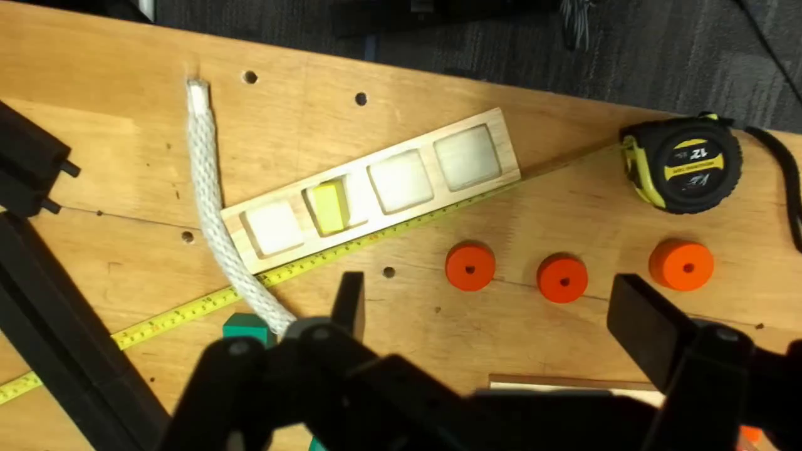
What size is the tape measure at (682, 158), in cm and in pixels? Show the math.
True size ≈ 6.2 cm
Endpoints: (677, 118), (691, 213)
Size in the image = √((691 - 677)² + (213 - 118)²) = 96 px
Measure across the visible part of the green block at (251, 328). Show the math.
True size ≈ 3.8 cm
Endpoints: (225, 322), (273, 334)
Size in the image = √((273 - 225)² + (334 - 322)²) = 49 px
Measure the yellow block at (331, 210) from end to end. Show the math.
True size ≈ 3.6 cm
Endpoints: (326, 181), (335, 232)
Size in the image = √((335 - 326)² + (232 - 181)²) = 52 px
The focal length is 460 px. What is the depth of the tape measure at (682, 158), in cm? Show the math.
Depth = focal length × true size / size in the image = 460 × 6.2 / 96 = 29.7 cm
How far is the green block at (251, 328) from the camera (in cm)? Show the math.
Depth = focal length × true size / size in the image = 460 × 3.8 / 49 = 35.7 cm
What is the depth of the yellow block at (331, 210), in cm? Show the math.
Depth = focal length × true size / size in the image = 460 × 3.6 / 52 = 31.8 cm
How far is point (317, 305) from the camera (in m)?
0.36
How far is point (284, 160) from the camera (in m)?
0.34
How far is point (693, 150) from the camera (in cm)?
29.1
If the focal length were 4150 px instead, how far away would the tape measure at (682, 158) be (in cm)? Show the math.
Depth = focal length × true size / size in the image = 4150 × 6.2 / 96 = 268.0 cm
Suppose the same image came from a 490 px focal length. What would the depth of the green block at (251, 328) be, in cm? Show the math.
Depth = focal length × true size / size in the image = 490 × 3.8 / 49 = 38.0 cm
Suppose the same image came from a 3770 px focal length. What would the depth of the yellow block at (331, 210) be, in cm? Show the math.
Depth = focal length × true size / size in the image = 3770 × 3.6 / 52 = 261.0 cm
